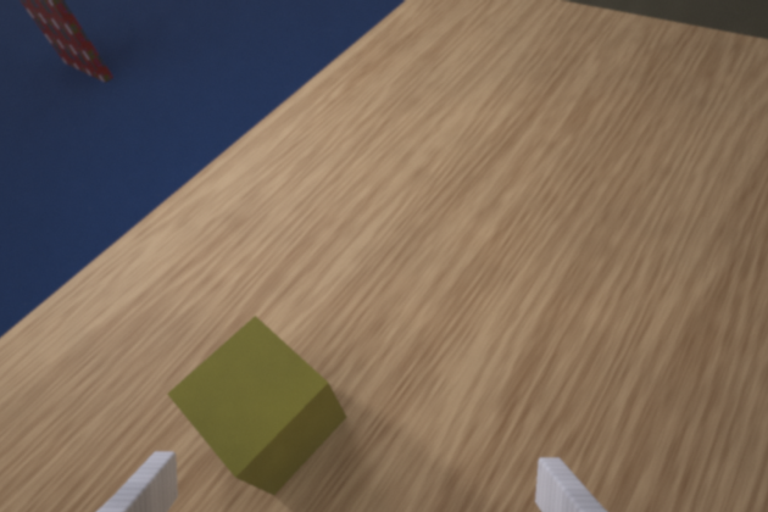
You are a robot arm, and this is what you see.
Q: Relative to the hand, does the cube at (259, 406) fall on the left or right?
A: Left.
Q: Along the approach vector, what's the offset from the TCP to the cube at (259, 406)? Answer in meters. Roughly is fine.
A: About 0.05 meters.
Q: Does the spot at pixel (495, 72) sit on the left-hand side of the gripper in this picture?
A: No.
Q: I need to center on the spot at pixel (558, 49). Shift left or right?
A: Right.
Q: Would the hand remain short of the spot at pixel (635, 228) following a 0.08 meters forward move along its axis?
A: Yes.
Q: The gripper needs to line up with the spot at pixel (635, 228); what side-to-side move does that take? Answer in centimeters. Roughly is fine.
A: Right by 15 centimeters.
